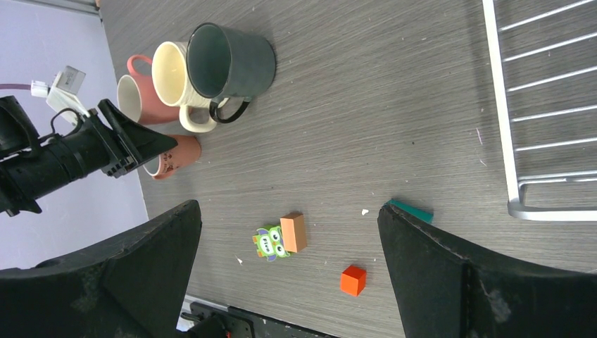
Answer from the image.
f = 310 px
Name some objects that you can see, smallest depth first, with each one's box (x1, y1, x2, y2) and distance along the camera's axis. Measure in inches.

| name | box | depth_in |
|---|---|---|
| white wire rack | [482, 0, 597, 221] | 8.9 |
| orange cube | [340, 265, 366, 296] | 15.1 |
| tan wooden block | [280, 213, 307, 253] | 16.9 |
| dark green mug | [187, 23, 276, 123] | 17.1 |
| cream yellow mug | [151, 42, 218, 132] | 18.3 |
| green owl toy | [253, 225, 291, 262] | 18.6 |

